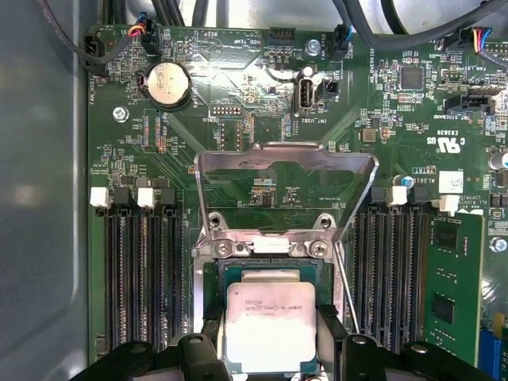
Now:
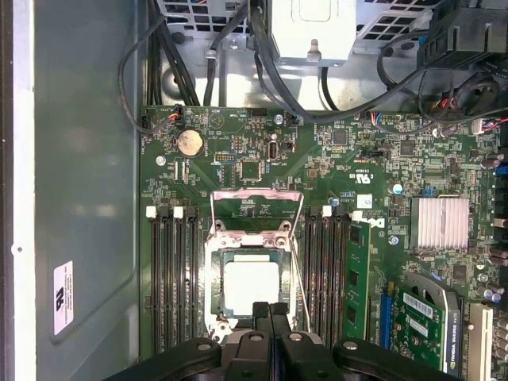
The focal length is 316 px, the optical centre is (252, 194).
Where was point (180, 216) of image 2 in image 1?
[149, 203]
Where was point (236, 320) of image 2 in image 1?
[245, 376]
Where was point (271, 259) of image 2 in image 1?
[302, 277]
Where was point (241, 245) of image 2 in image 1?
[253, 253]
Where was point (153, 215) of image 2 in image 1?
[103, 202]
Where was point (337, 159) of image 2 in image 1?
[408, 113]
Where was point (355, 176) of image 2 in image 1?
[436, 141]
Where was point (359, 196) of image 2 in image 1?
[442, 173]
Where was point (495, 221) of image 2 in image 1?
out of view
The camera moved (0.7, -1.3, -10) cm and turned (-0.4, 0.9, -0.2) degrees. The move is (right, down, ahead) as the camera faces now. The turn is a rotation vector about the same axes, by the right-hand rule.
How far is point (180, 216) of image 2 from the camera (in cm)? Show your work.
In image 1: (149, 203)
Lens distortion: small
Without the rotation = (149, 203) rotated by (0.4, -0.9, 0.2) degrees = (143, 200)
Disparity in x = 143 - 180 = -37 px
Pixels from centre = 143 - 252 = -109 px
Depth = (focal length * move right - pixels from centre * move ahead) / disparity = (316 * 0.7 - (-109) * (-10)) / (-37) = (221.2 - 1090) / (-37) = -868.8 / (-37) = 23.5 cm
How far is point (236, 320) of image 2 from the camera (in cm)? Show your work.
In image 1: (245, 376)
Lens distortion: small
Without the rotation = (245, 376) rotated by (0.4, -0.9, 0.2) degrees = (239, 373)
Disparity in y = 373 - 320 = 53 px
Pixels from centre = 373 - 194 = 179 px
Depth = (focal length * move down - pixels from centre * move ahead) / disparity = (316 * (-1.3) - 179 * (-10)) / 53 = (-410.8 - (-1790)) / 53 = 1379.2 / 53 = 26.0 cm
